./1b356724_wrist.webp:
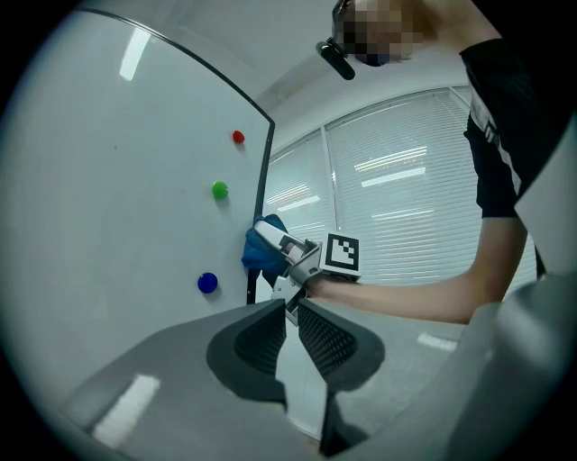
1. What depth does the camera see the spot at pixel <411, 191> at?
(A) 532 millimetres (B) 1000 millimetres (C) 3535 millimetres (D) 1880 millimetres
A
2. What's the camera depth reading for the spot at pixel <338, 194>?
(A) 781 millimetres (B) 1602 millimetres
A
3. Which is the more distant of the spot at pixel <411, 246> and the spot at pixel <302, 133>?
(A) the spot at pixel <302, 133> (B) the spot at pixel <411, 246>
A
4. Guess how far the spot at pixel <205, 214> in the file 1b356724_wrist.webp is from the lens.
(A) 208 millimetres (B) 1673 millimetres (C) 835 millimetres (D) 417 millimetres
A
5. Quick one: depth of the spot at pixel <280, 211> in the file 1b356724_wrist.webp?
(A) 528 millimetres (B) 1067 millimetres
B
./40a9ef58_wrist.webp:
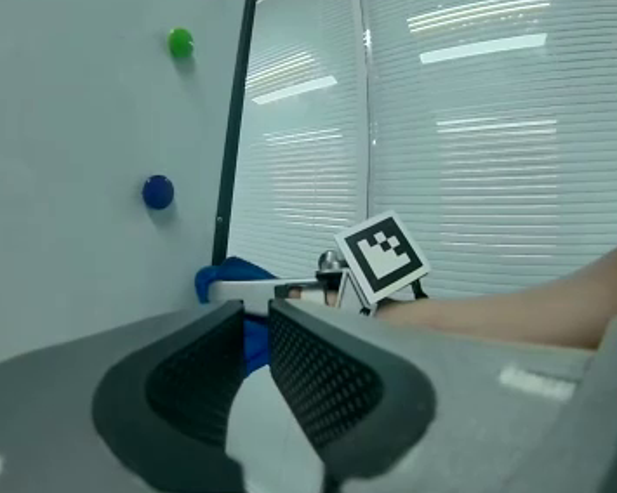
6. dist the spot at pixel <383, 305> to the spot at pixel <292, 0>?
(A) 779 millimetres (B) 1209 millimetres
B
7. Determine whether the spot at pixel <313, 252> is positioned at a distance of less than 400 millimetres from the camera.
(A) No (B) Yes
A
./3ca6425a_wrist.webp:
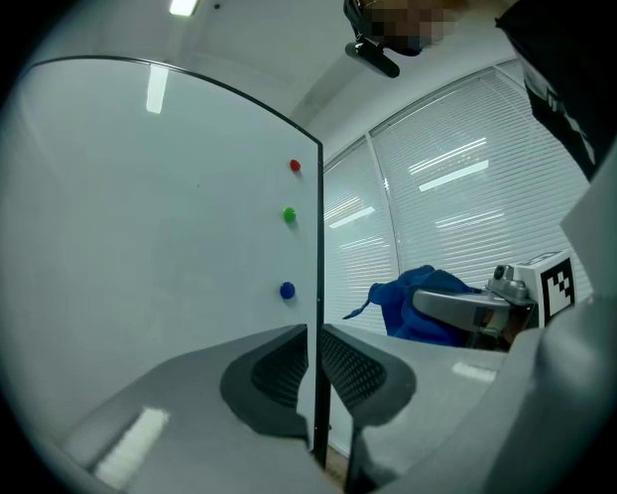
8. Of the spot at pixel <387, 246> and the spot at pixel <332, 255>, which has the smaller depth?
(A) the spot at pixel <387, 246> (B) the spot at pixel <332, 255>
A
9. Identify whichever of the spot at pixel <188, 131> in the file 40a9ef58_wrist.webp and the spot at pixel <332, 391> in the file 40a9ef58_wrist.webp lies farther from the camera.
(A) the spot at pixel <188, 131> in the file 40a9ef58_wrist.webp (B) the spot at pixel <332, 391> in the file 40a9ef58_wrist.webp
A
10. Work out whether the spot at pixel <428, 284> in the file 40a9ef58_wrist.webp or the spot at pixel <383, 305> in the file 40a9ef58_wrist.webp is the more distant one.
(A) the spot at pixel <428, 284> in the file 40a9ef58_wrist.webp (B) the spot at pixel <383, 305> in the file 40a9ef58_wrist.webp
A
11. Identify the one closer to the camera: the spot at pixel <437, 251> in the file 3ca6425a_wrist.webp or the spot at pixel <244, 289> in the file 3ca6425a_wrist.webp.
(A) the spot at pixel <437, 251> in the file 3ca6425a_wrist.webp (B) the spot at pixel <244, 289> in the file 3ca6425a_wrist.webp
B
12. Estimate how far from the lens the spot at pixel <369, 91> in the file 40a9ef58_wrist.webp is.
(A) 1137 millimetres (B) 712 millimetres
B
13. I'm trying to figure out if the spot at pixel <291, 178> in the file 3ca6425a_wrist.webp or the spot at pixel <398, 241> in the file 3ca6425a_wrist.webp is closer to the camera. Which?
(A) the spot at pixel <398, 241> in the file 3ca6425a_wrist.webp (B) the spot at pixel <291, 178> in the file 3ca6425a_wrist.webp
B
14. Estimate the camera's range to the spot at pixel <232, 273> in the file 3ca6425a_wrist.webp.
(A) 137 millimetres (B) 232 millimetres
B
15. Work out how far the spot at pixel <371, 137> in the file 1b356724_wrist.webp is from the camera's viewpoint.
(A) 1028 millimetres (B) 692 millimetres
B
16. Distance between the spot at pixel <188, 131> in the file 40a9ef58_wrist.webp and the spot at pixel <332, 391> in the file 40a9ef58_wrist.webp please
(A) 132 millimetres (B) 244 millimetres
B
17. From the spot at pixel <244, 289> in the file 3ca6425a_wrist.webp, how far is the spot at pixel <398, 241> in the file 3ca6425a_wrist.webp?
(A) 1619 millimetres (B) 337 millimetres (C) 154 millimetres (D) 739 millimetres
D
